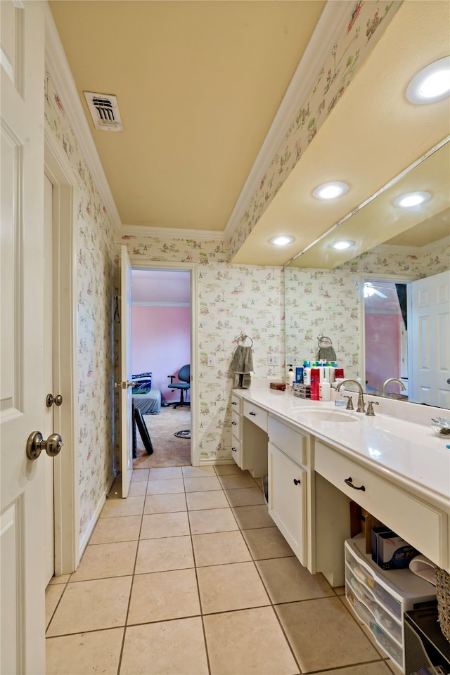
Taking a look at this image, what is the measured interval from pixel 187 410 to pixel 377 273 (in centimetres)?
510

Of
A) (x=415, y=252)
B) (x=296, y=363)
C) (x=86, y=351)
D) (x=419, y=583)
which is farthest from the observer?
(x=296, y=363)

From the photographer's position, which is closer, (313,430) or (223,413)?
(313,430)

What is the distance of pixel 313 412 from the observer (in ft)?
6.72

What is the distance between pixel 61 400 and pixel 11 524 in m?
1.06

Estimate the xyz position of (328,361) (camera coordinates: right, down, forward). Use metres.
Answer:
(0.81, 0.19, 2.52)

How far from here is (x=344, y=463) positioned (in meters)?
1.23

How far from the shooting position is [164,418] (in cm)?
557

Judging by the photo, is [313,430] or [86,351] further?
[86,351]

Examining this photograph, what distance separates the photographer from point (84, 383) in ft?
6.44

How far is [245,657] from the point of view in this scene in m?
1.21

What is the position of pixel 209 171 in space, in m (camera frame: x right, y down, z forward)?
(-0.11, -1.16, 2.24)

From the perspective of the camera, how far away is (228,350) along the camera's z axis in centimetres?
329

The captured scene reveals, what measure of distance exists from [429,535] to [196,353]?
2565 millimetres

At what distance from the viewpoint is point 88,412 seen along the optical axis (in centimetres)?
205

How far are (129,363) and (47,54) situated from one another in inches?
80.1

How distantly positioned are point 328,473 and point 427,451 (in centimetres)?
40

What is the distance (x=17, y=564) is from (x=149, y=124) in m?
1.99

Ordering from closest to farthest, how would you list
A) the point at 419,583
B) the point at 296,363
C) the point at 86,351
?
the point at 419,583
the point at 86,351
the point at 296,363

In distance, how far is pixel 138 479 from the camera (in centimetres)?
293

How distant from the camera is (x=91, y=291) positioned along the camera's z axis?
214 cm

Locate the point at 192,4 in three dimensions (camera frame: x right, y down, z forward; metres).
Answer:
(-0.12, -1.21, 1.16)
